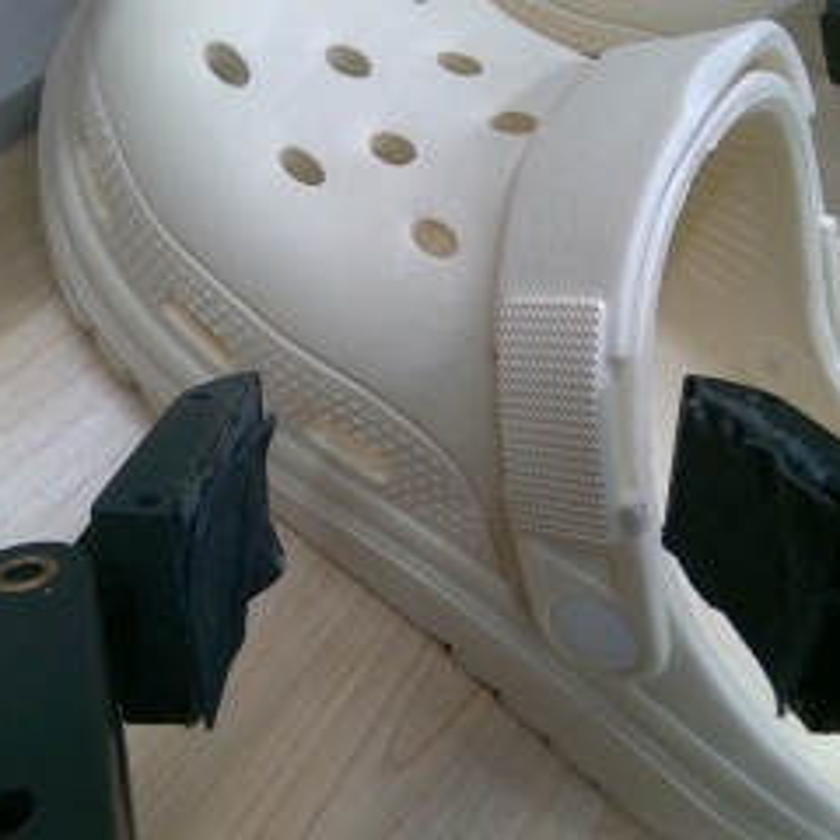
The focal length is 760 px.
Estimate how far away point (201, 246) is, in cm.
13.3
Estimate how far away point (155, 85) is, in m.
0.134
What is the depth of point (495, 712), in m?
0.174
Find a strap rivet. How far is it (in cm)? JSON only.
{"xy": [600, 635], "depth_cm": 12.7}
